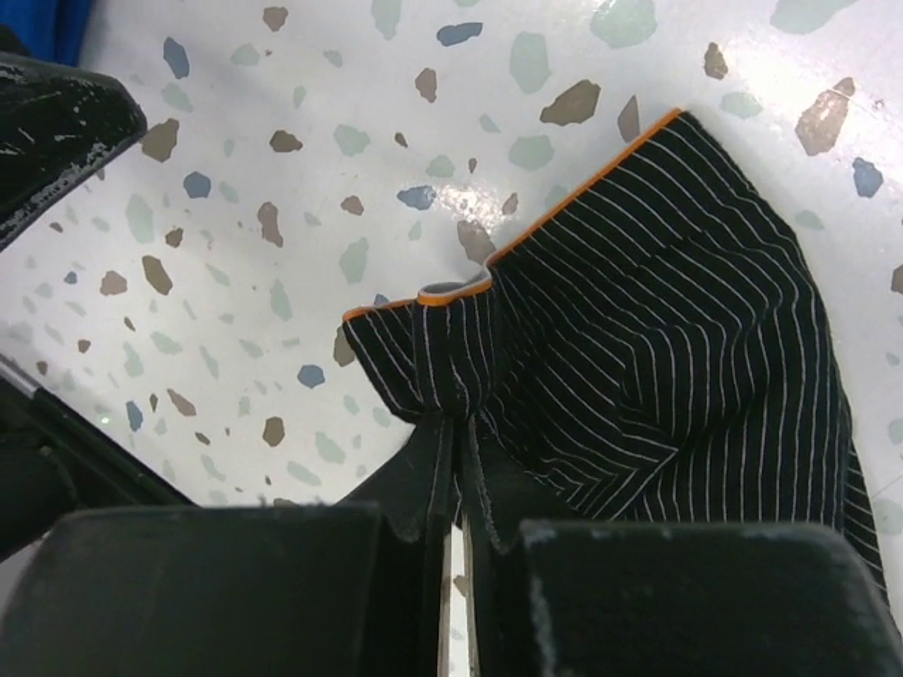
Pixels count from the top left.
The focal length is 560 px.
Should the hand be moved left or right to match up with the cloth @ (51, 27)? left
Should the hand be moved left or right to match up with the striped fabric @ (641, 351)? right
